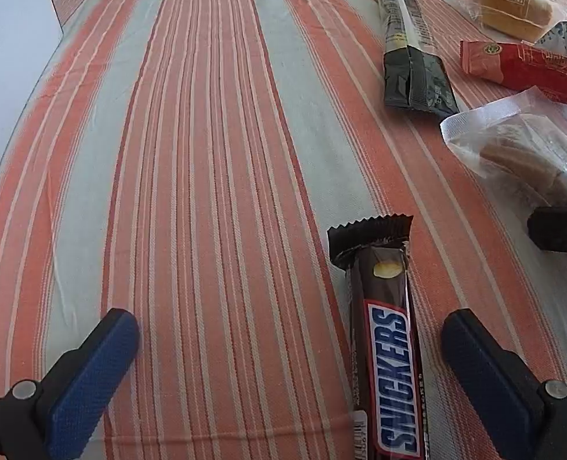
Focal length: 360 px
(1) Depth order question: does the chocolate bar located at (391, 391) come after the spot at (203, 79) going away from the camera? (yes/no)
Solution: No.
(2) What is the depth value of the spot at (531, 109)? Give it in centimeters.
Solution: 17.6 cm.
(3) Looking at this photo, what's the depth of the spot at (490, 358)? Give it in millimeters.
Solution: 78 mm.
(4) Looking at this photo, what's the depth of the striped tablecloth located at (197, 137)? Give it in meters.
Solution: 0.163 m.
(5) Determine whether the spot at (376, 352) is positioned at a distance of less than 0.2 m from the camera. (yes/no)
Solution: Yes.
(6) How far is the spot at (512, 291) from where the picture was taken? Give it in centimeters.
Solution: 11.6 cm.
